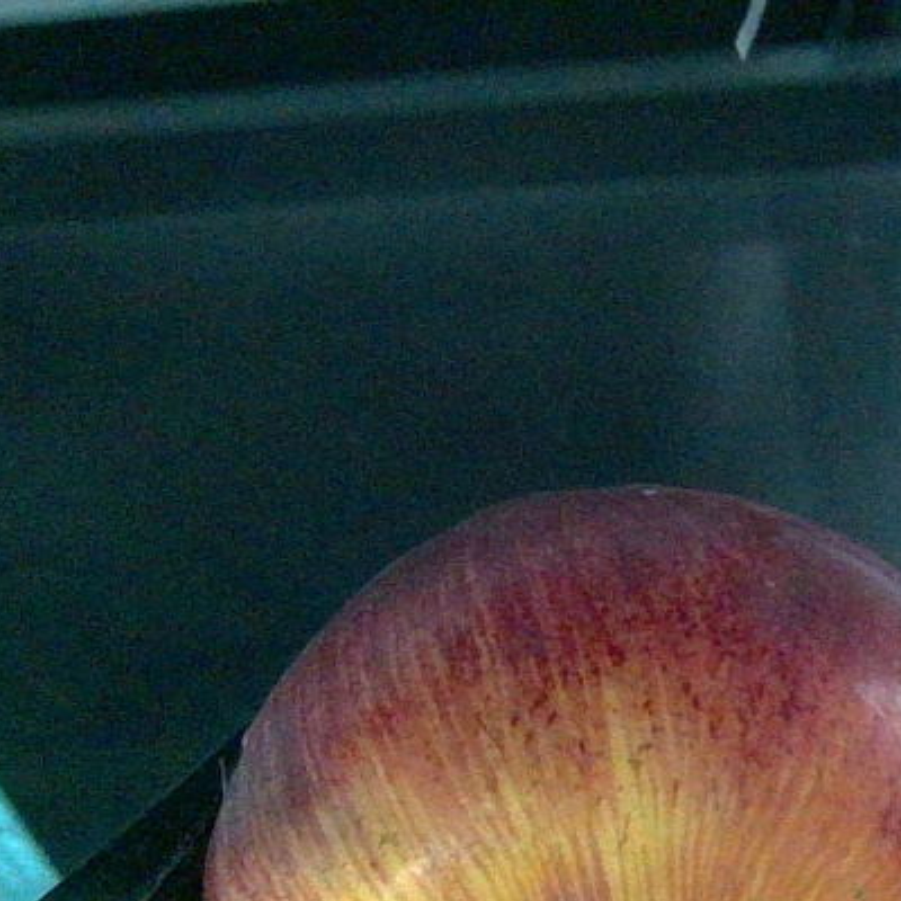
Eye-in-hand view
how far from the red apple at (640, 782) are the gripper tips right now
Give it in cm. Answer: Distance is 4.5 centimeters.
